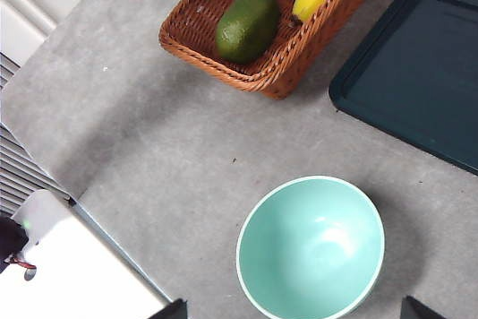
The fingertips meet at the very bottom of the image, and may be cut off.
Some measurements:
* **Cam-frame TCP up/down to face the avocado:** up
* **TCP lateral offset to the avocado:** left 50 millimeters
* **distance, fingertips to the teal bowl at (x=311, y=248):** 245 millimeters
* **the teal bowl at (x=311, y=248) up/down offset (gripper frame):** down 91 millimeters
